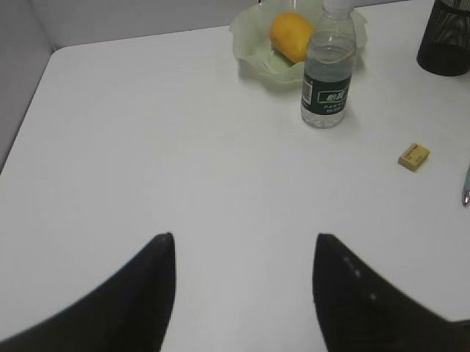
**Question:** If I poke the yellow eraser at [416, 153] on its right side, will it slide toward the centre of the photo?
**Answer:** Yes.

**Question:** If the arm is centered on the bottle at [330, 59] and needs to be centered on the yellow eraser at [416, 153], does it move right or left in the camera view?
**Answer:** Right.

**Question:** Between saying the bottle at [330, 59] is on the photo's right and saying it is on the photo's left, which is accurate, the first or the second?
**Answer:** The first.

